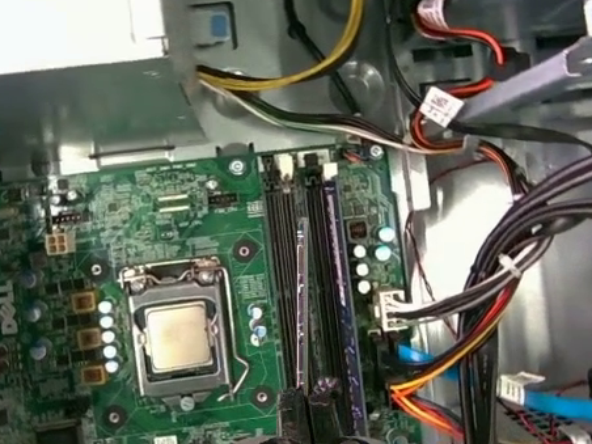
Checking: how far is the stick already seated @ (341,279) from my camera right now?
10 inches
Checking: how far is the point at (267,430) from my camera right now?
11 inches
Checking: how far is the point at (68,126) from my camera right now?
7 inches
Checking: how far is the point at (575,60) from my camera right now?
6 inches
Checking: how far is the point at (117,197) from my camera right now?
10 inches
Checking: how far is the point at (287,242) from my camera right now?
10 inches
